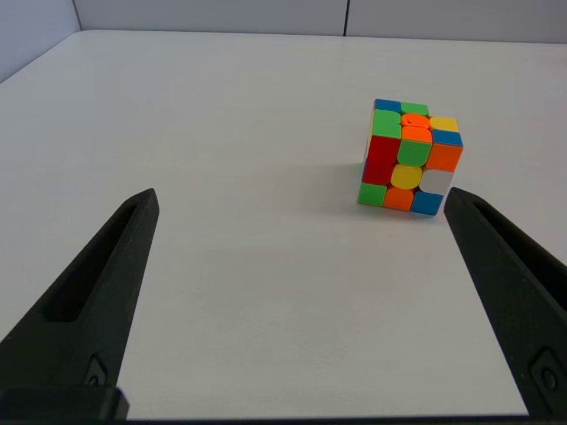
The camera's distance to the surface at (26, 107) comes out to 37.7 cm.
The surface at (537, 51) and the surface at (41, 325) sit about 68.4 cm from each other.
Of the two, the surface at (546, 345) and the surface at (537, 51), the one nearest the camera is the surface at (546, 345).
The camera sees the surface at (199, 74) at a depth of 45.4 cm.
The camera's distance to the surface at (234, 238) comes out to 24.5 cm.
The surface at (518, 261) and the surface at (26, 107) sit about 44.2 cm from each other.
